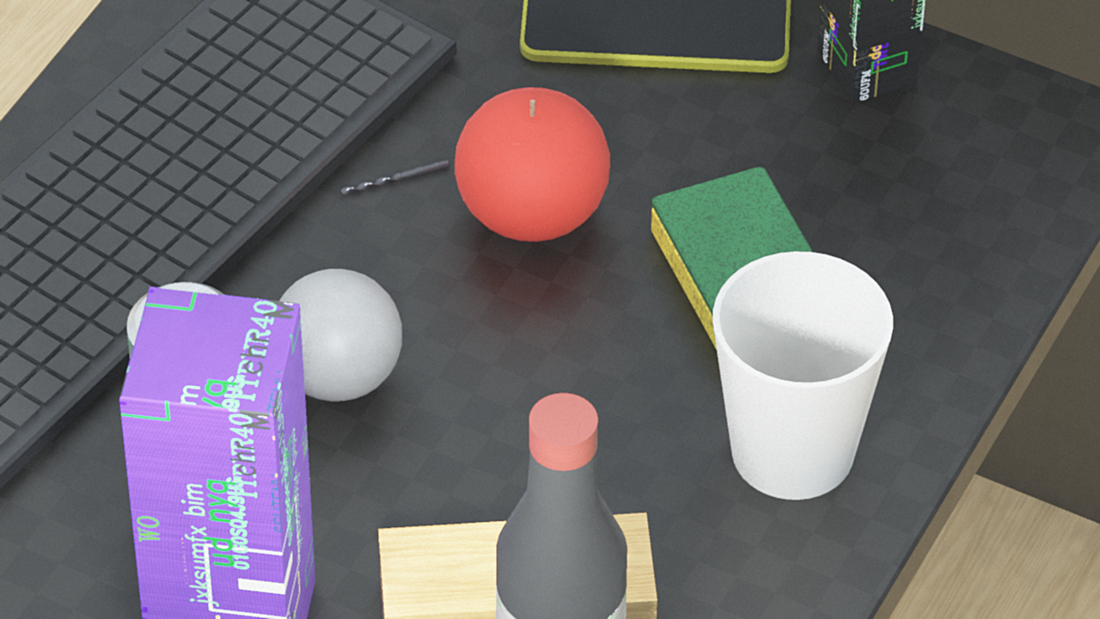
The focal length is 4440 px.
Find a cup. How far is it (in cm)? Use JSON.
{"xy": [799, 343], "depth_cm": 221.9}
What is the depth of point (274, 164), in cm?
233.6
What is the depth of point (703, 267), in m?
2.279
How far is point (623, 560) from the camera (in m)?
2.008
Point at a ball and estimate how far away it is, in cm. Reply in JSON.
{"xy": [345, 333], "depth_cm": 220.4}
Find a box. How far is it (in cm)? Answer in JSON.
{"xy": [219, 458], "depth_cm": 200.5}
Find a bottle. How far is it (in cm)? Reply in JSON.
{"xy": [561, 526], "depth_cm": 197.6}
